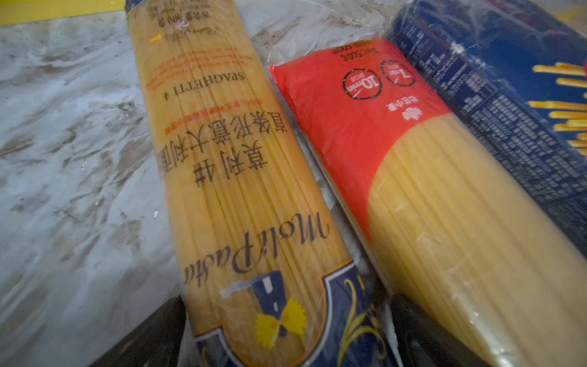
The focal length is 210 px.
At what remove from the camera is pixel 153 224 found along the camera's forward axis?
0.116 metres

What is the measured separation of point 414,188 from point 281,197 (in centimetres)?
6.0

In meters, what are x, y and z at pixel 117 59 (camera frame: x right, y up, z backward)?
(-0.131, 0.095, -0.156)

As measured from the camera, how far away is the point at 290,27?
0.172m

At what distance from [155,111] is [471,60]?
177mm

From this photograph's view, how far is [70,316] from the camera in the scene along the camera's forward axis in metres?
0.101

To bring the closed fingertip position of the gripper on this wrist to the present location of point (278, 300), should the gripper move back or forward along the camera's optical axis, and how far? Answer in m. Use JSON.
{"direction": "back", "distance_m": 0.018}

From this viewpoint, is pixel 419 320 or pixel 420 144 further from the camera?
pixel 420 144

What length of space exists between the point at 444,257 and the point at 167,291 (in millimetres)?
129

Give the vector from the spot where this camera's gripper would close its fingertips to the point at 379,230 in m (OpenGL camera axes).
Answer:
(0.042, 0.035, -0.001)

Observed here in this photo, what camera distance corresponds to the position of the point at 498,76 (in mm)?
110

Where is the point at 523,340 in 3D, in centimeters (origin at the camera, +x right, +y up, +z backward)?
(8.6, -5.0, -7.5)

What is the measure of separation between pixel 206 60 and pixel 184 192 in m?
0.076

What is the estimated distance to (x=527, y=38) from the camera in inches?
4.31

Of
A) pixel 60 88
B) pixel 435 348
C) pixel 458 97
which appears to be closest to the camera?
pixel 435 348

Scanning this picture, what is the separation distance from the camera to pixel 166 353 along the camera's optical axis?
81 mm

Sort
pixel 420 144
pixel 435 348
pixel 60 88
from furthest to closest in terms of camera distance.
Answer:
pixel 60 88 > pixel 420 144 > pixel 435 348

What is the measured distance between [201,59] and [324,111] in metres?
0.077

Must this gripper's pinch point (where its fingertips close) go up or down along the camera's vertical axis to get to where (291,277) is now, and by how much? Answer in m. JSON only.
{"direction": "up", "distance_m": 0.020}

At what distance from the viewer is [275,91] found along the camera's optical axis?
150 millimetres

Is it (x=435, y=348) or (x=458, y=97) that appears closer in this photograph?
(x=435, y=348)

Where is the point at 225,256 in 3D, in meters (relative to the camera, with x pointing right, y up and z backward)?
(-0.026, -0.024, -0.082)

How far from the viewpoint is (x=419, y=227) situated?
0.290 feet

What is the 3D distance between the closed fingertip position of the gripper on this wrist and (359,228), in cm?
5.1

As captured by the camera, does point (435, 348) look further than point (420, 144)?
No

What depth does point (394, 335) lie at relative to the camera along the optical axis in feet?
0.329

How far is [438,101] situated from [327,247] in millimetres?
97
